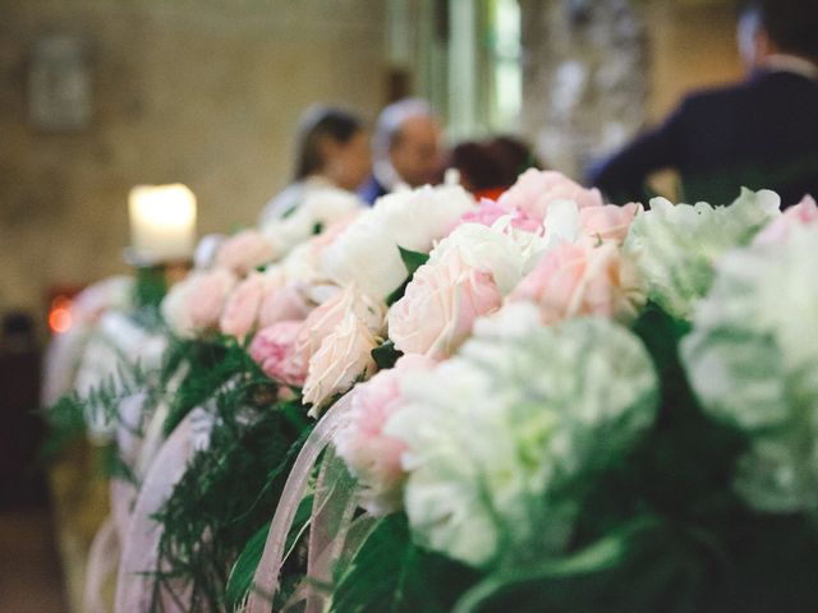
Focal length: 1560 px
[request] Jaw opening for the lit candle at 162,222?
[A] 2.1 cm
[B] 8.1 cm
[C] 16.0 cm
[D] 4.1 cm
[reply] B
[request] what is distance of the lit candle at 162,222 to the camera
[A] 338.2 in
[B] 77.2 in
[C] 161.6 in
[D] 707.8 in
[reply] B
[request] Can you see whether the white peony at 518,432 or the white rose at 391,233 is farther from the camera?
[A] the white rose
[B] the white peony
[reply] A
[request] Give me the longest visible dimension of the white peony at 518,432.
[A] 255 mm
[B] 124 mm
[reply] B
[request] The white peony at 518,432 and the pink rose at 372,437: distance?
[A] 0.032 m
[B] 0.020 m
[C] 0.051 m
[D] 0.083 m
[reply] D
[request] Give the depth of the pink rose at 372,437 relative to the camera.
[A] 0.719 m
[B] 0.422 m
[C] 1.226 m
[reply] A
